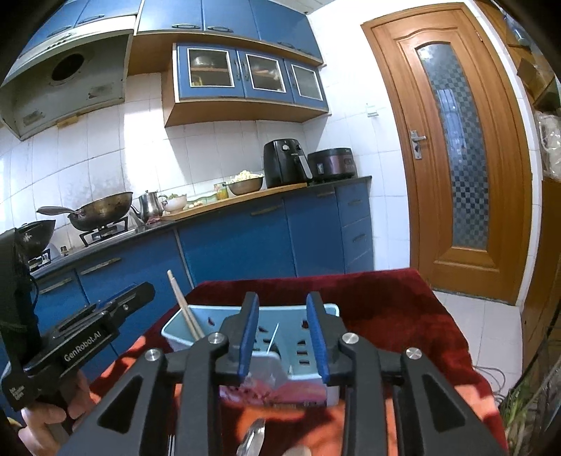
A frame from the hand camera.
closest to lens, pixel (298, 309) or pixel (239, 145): Pixel (298, 309).
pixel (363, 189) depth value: 52.4 inches.
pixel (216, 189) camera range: 46.3 inches.
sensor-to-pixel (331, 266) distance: 46.4 inches.
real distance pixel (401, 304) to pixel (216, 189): 44.0 inches.
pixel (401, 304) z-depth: 12.5 inches.
